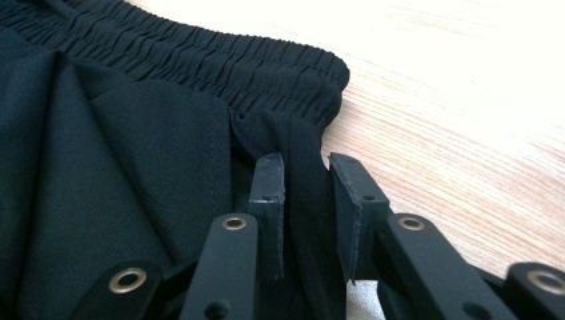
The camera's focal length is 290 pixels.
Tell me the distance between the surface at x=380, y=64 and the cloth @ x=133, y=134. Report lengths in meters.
Around 0.130 m, point to point.
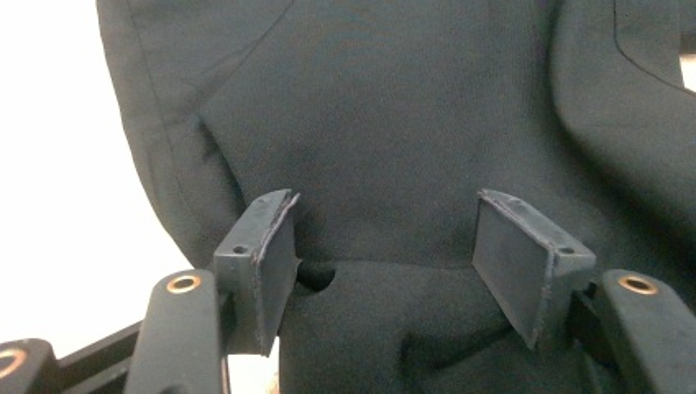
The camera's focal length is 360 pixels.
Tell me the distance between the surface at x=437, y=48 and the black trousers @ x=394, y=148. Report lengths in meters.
Around 0.055 m, point to point.
